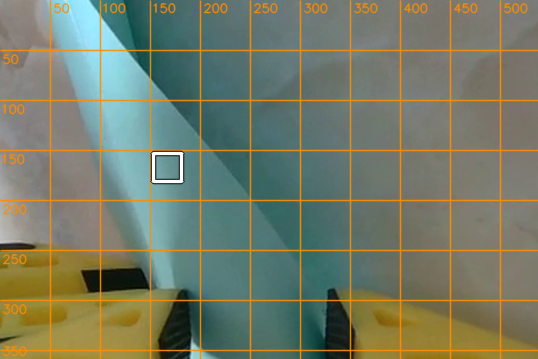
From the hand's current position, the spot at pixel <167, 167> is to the left.
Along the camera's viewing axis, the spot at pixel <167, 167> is 0.103 metres out.
